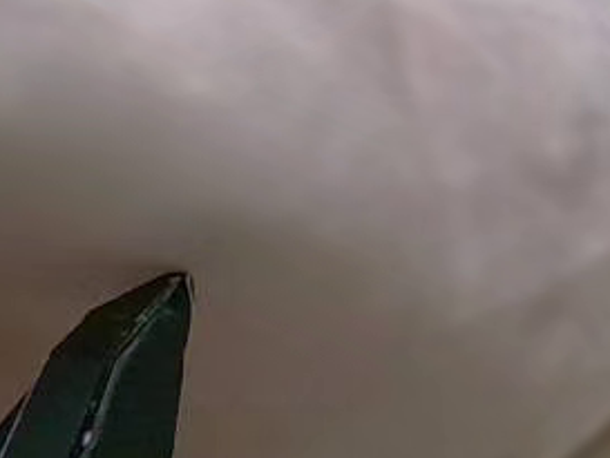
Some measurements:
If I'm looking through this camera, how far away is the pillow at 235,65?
around 11 cm

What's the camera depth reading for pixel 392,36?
around 14 cm

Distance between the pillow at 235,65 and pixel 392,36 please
around 4 cm

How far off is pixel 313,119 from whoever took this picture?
around 12 cm

